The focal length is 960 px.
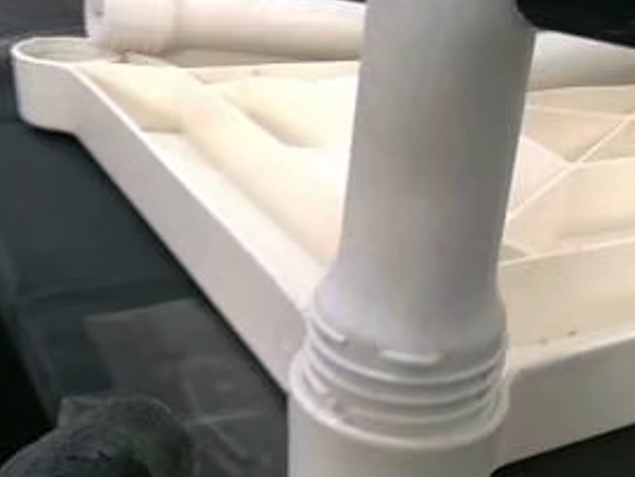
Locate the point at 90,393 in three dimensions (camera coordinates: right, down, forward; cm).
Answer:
(-6.6, 4.6, 28.0)

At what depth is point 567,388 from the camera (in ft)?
0.81

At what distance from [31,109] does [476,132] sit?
318 mm

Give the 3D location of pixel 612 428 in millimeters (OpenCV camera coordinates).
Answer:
(84, 55, 262)

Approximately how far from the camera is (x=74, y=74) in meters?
0.42

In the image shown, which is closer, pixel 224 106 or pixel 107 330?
pixel 107 330

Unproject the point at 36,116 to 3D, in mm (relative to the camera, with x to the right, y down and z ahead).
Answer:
(-130, -56, 454)

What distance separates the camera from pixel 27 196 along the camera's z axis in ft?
1.33

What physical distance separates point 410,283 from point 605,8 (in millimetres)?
71

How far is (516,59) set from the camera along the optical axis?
0.18 meters

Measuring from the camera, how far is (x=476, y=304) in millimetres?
203

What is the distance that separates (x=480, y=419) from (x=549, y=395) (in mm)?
39

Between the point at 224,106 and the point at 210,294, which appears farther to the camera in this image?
the point at 224,106

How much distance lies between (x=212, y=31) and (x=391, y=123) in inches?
11.90

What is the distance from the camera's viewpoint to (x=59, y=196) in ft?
1.33

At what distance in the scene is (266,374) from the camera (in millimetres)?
293

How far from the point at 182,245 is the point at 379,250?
0.16 meters

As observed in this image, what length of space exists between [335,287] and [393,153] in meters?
0.04

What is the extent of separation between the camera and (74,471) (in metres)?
0.08

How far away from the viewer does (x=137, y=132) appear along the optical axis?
36.6 centimetres
